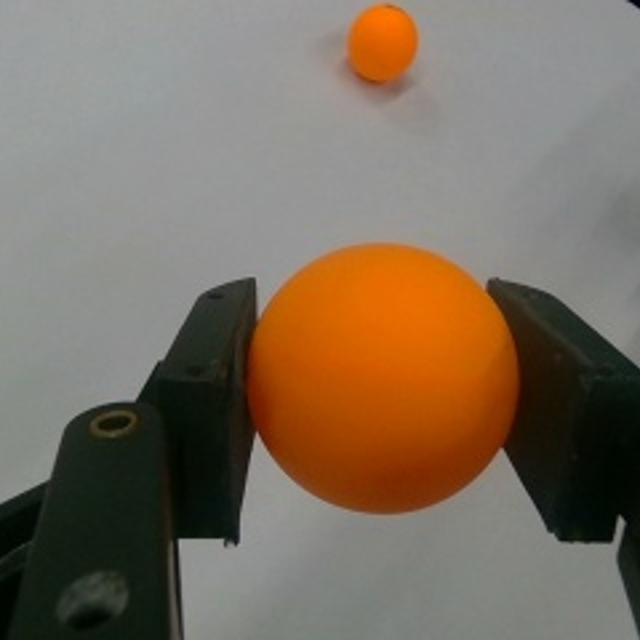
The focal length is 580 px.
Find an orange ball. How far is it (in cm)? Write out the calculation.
Position in the image: (385, 33)
Opposite edges: (348, 44), (417, 44)
Span in the image = 417 - 348 = 69 px
True span ~ 3.8 cm
Depth = focal length * true span / span in the image = 580 * 3.8 / 69 = 31.9 cm
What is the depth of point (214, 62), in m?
0.32
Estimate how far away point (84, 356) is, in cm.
24.0
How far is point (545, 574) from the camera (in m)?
0.24
